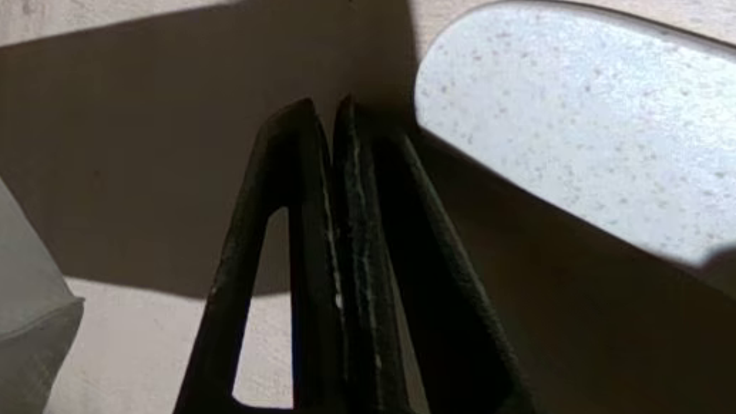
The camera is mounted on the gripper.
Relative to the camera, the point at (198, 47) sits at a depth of 14 centimetres.
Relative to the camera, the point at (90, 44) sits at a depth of 15 centimetres.
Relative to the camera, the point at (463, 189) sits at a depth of 12 centimetres.
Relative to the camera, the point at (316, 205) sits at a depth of 11 centimetres.
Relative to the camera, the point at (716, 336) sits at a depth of 11 centimetres.
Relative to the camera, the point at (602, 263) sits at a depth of 11 centimetres.
